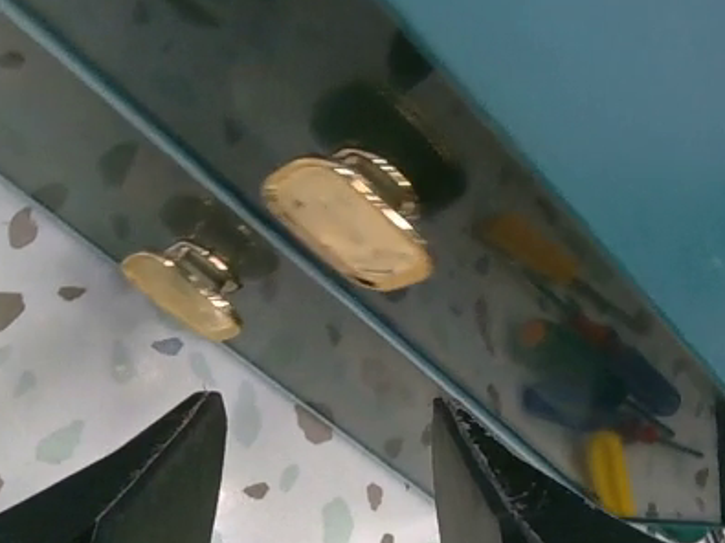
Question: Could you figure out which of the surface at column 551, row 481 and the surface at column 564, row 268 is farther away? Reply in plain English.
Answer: In this photo, of the surface at column 551, row 481 and the surface at column 564, row 268, the more distant one is the surface at column 564, row 268.

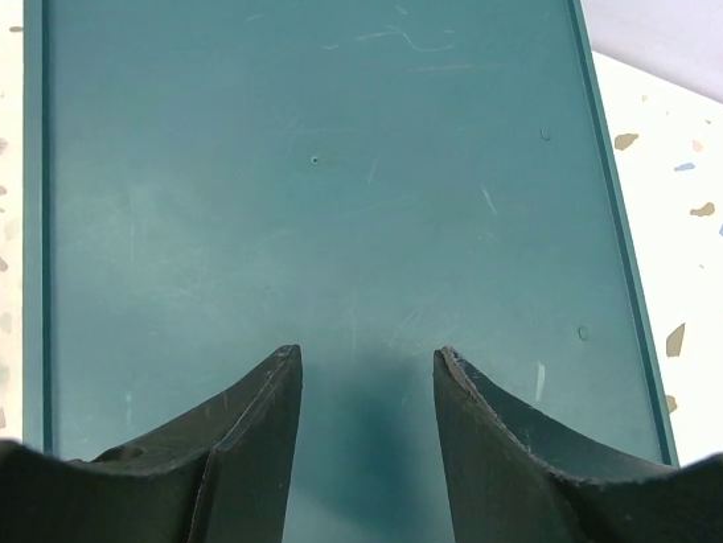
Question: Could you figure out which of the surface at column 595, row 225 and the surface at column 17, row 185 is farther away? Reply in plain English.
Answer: In this photo, of the surface at column 595, row 225 and the surface at column 17, row 185, the more distant one is the surface at column 17, row 185.

